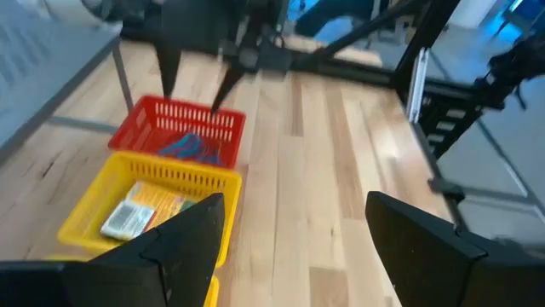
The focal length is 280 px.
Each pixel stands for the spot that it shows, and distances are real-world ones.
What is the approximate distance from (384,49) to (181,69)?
234.0 centimetres

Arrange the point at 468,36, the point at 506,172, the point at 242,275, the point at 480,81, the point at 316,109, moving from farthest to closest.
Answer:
the point at 468,36, the point at 506,172, the point at 480,81, the point at 316,109, the point at 242,275

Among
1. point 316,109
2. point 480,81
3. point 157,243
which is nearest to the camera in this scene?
point 157,243

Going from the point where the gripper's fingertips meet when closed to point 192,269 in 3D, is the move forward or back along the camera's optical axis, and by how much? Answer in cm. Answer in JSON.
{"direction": "back", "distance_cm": 3.6}

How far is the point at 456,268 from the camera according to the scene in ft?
0.204

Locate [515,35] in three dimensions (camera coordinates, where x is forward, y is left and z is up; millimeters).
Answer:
(3435, -3036, 1518)

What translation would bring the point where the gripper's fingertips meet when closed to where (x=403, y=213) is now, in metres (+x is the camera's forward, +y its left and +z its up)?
(-0.026, -0.029, 0.002)

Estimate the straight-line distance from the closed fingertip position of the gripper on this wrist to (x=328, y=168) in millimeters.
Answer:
341

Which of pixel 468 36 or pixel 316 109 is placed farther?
pixel 468 36

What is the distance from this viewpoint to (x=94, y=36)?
0.983 feet

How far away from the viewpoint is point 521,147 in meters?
2.136

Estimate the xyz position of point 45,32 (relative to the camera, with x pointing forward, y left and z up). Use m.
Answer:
(0.285, 0.239, 0.129)

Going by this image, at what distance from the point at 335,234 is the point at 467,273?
316 mm

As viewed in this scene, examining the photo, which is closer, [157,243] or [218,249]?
[157,243]

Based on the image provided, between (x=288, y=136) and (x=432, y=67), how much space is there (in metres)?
2.819

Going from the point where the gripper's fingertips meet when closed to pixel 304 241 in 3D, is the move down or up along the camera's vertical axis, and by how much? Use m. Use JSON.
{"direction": "down", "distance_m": 0.089}

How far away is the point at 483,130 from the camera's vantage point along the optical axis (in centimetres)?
221.7

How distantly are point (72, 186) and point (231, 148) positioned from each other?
20.6 centimetres

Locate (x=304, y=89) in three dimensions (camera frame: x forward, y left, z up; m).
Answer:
(0.585, -0.064, 0.140)

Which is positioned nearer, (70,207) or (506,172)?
(70,207)

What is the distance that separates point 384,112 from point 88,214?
1.784 ft

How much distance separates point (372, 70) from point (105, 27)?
0.562m

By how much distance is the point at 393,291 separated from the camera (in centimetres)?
32.5

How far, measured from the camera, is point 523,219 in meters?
1.620

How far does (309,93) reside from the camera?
58.1cm

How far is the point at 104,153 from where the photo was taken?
384 millimetres

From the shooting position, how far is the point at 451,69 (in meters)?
2.758
